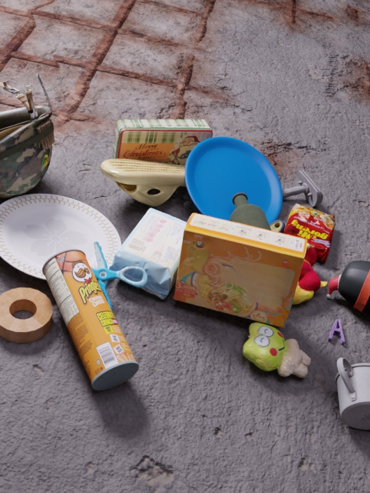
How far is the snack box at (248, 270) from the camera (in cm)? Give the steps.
Edge pixels: (180, 255), (297, 284)
Actual size across the view ~ 20.2 cm
Apparent size = sqrt((297 - 180)**2 + (284 - 255)**2) = 121 px
Focal length ~ 630 px
Depth = focal length * actual size / apparent size = 630 * 20.2 / 121 = 105.2 cm
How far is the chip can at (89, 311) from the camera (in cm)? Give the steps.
Edge pixels: (62, 251), (119, 385)
Actual size across the view ~ 22.4 cm
Apparent size = sqrt((119 - 62)**2 + (385 - 251)**2) = 146 px
Depth = focal length * actual size / apparent size = 630 * 22.4 / 146 = 96.7 cm
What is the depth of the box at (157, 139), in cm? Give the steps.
Edge pixels: (115, 135), (212, 135)
Actual size across the view ~ 20.7 cm
Apparent size = 212 - 115 = 97 px
Depth = focal length * actual size / apparent size = 630 * 20.7 / 97 = 134.4 cm
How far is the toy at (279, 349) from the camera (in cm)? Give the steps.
Edge pixels: (245, 342), (310, 363)
Actual size across the view ~ 11.2 cm
Apparent size = sqrt((310 - 245)**2 + (363 - 342)**2) = 68 px
Depth = focal length * actual size / apparent size = 630 * 11.2 / 68 = 103.8 cm
